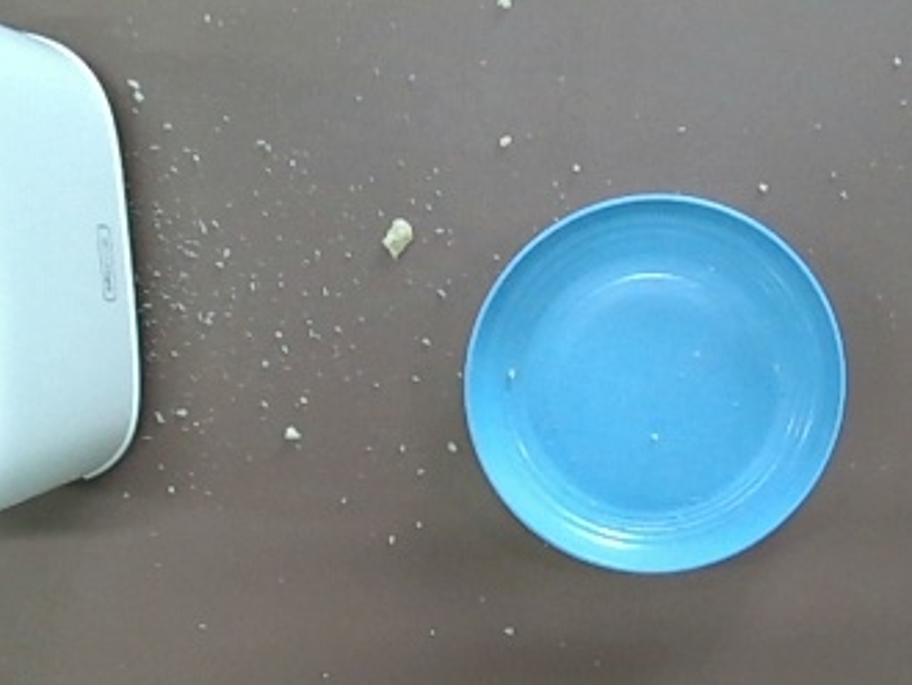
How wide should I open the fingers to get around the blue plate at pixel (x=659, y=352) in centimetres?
19.7 centimeters
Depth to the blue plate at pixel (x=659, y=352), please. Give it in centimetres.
57.1 centimeters
